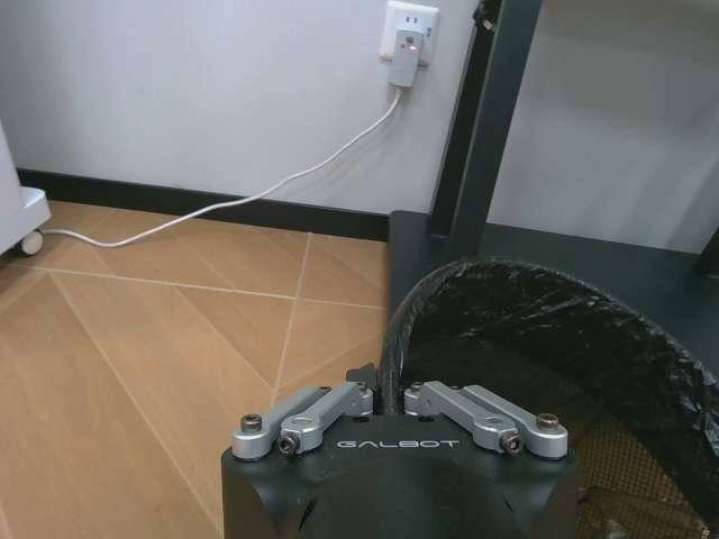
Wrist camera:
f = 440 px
Depth estimate for point 426,69, please. (in cm) No need to be exact. Format: JSON
=> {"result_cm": 75}
Depth to point 636,162, please. (in cm) No need to be exact. Format: JSON
=> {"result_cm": 84}
Does point 105,94 or point 618,477 sit farther from the camera? Format: JSON
=> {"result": "point 105,94"}
Please tell me whether point 190,192 or point 281,56 is farther from the camera. Format: JSON
=> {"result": "point 190,192"}
If I'm looking through this camera, how far away is point 473,148, in cm? No need to be exact. Format: JSON
=> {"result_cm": 54}
Next, the distance between point 618,477 and point 473,148. (in cm) No need to be exact. Format: JSON
=> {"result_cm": 39}
